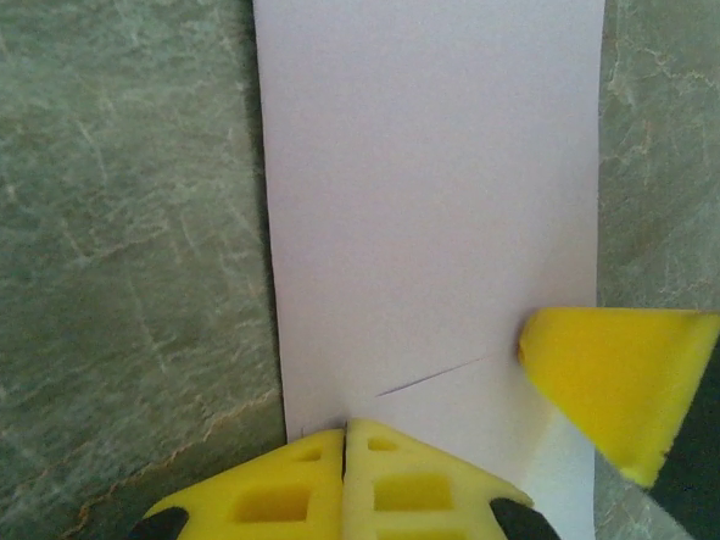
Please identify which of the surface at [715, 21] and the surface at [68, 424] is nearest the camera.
surface at [68, 424]
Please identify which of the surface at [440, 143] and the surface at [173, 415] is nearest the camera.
surface at [173, 415]
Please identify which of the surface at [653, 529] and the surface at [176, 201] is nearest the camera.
surface at [176, 201]
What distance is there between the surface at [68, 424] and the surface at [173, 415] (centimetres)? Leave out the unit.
1.4
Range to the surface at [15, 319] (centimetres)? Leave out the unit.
6.1
